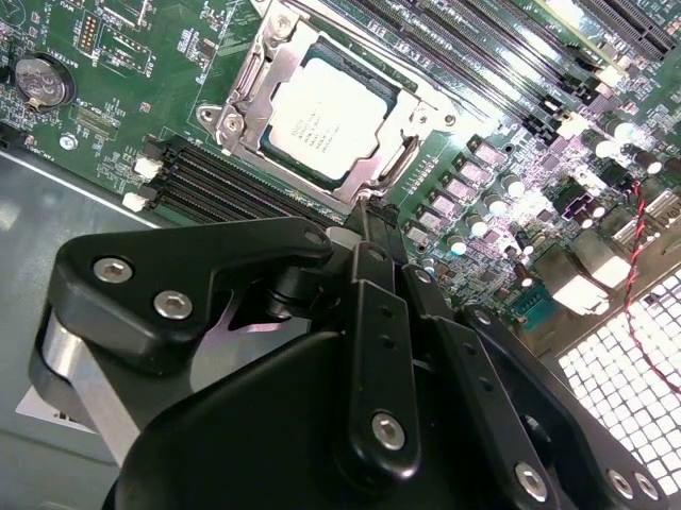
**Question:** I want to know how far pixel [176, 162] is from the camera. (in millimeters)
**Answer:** 196 mm or so.

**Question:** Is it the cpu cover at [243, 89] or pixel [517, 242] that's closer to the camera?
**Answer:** Going with the cpu cover at [243, 89].

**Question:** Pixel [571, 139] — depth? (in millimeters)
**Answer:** It's roughly 191 mm from the lens.

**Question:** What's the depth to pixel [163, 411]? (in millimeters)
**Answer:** Somewhere near 62 mm.

